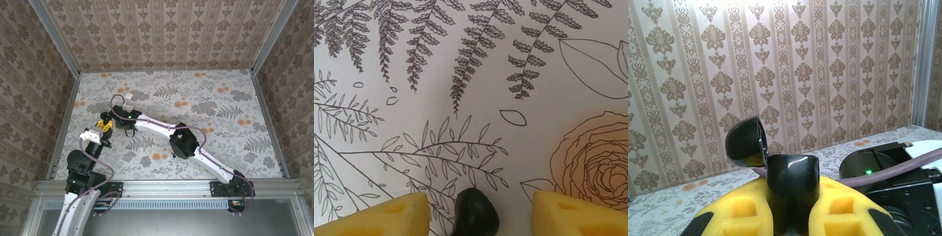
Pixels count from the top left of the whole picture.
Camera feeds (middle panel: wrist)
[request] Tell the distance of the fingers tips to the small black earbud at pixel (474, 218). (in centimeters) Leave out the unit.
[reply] 0.4
